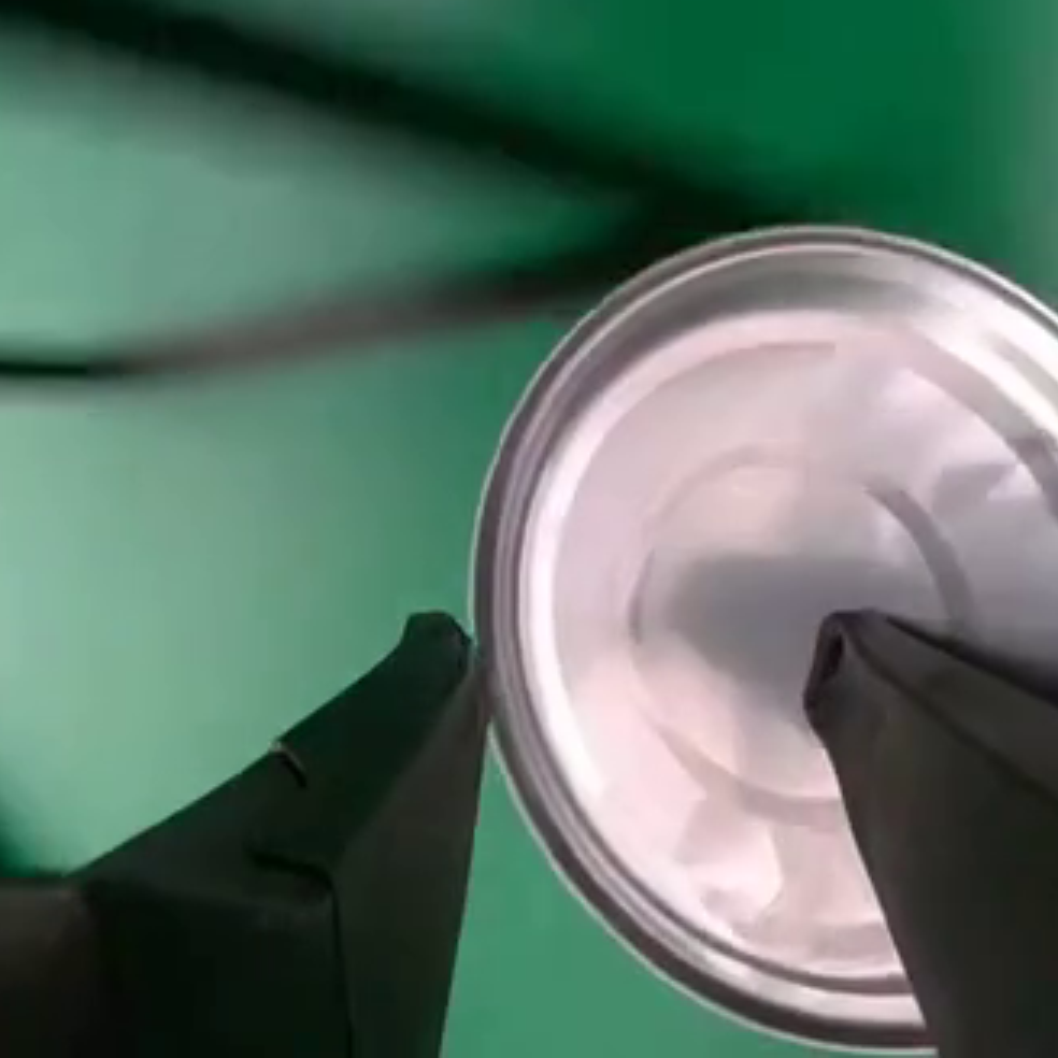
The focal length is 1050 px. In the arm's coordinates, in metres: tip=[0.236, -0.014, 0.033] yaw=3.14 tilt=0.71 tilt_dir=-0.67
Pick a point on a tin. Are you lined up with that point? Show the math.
Tin: at (730, 559)
Where the gripper would land if lowered vertically: (668, 667)
Error right in the picture ~ 0.008 m
Error up in the picture ~ 0.011 m
Picture right, in the arm's axes = (cos(yaw), sin(yaw)) = (cos(3.14), sin(3.14)) = (-1.000, 0.002)
Picture up, in the arm's axes = (-sin(yaw), cos(yaw)) = (-0.002, -1.000)
Move = error right * picture right + error up * picture up = 0.008 * (-1.000, 0.002) + 0.011 * (-0.002, -1.000) = (-0.008, -0.011) m
New position = tip + move = (0.236, -0.014) + (-0.008, -0.011) = (0.228, -0.025) m
Length of the move = sqrt((-0.008)**2 + (-0.011)**2) = 0.014 m
Lined up (within 0.02 m)? 0.014 < 0.02, so yes
